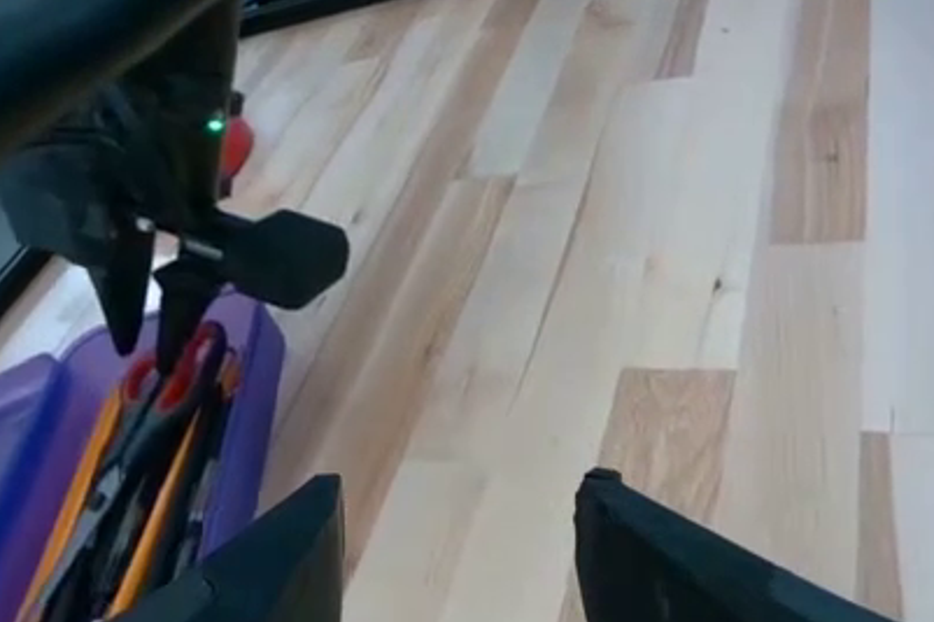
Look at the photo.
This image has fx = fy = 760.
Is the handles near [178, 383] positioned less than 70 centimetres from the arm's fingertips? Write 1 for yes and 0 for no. 1
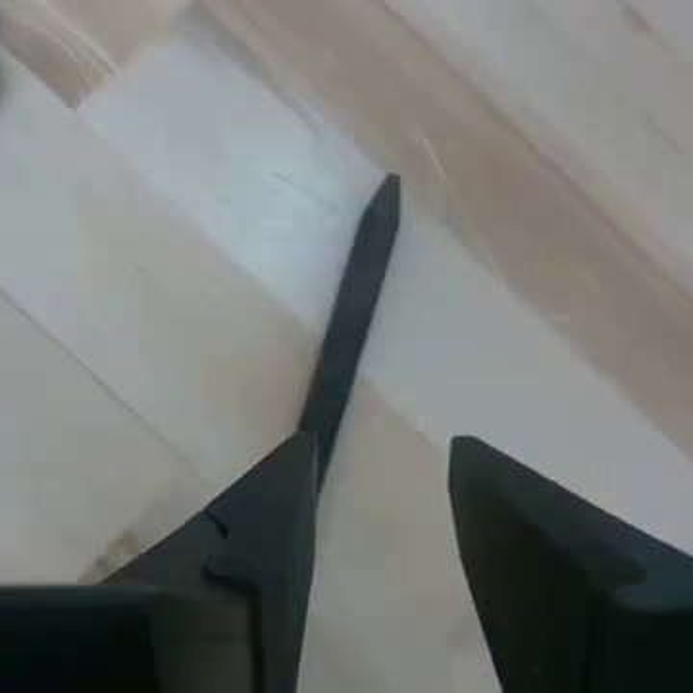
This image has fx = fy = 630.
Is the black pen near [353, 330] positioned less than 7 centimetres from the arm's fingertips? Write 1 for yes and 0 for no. 1
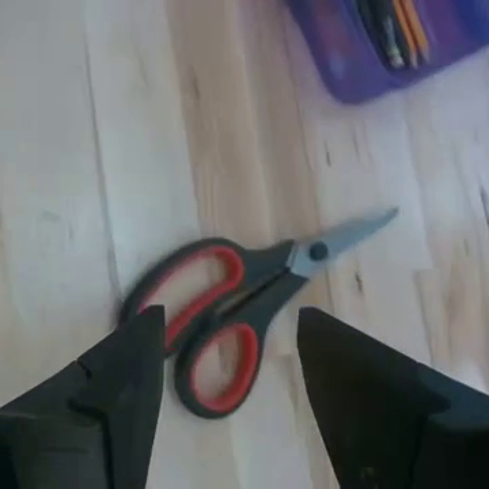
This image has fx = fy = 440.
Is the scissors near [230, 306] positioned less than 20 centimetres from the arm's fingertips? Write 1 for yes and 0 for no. 1
